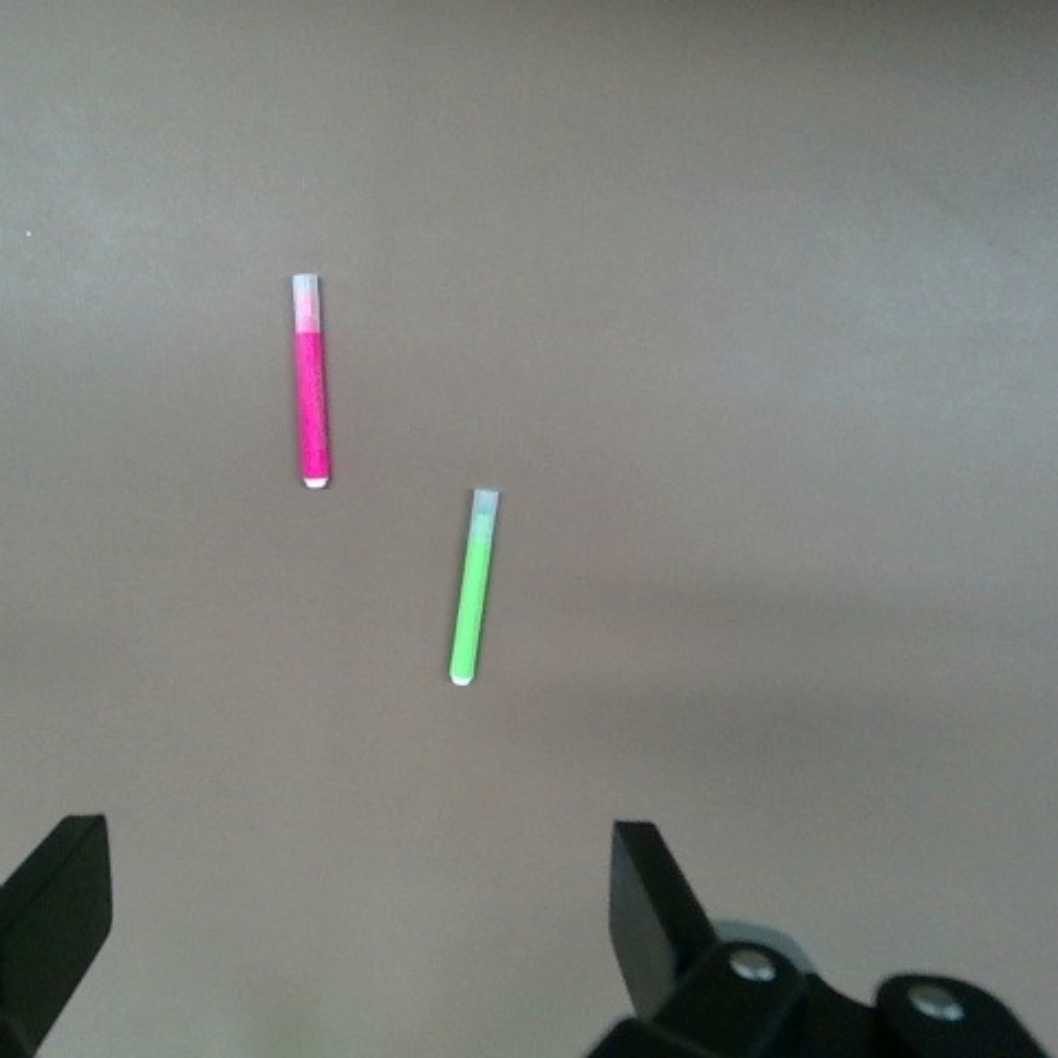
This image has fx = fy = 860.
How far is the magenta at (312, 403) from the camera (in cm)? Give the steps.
Actual span ≈ 13.4 cm
Edges: (306, 273), (316, 487)
Span in pixels = √((316 − 306)² + (487 − 273)²) = 214 px
Distance = focal length × actual span ÷ span in pixels = 860 × 13.4 ÷ 214 = 53.9 cm
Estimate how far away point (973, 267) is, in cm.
53.3
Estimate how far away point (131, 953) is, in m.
0.62
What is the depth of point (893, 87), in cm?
51.3
